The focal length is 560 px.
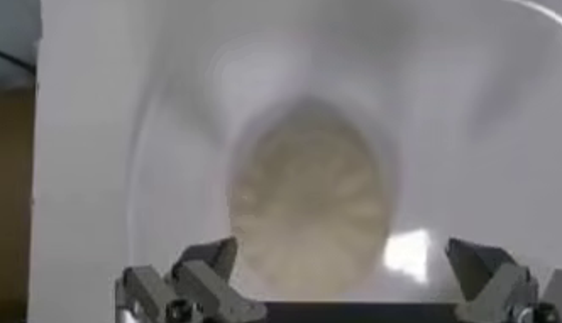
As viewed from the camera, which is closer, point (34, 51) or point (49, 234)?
point (49, 234)

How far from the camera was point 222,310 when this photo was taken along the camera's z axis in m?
0.157

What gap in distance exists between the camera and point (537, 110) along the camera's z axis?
282 millimetres

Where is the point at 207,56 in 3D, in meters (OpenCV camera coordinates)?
(-0.037, -0.053, 0.278)

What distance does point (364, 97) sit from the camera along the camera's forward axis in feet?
0.935

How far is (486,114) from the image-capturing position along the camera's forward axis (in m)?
0.284

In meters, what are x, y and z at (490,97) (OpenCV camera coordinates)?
(0.110, -0.034, 0.282)

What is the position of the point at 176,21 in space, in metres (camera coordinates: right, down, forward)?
(-0.054, -0.073, 0.287)

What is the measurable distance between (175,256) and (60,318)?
0.070 meters

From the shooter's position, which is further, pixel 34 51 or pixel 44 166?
pixel 34 51

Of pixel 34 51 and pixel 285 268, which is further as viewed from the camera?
pixel 34 51

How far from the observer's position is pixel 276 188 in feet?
0.913

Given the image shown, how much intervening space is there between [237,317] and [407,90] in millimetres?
170

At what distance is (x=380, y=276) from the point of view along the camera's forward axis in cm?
29.5

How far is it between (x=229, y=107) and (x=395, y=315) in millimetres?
154

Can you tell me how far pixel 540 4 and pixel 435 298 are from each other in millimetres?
164

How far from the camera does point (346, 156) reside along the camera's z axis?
27.9 centimetres

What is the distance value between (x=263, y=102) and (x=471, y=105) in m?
0.109

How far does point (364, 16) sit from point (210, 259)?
150 mm

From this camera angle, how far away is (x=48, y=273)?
0.304 metres

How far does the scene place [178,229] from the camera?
0.295m
